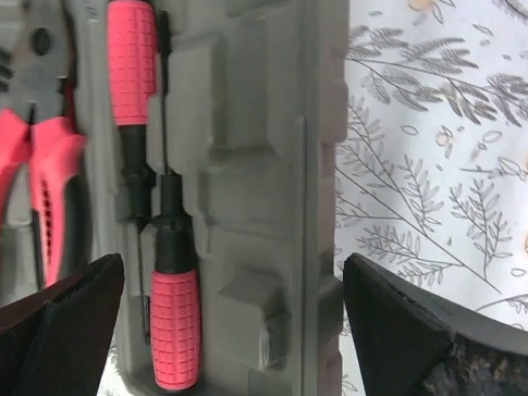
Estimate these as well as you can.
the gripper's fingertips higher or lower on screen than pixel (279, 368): higher
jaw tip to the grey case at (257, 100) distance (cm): 5.7
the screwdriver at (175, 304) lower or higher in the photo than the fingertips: lower
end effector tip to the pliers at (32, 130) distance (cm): 11.7
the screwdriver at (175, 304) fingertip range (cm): 4.7
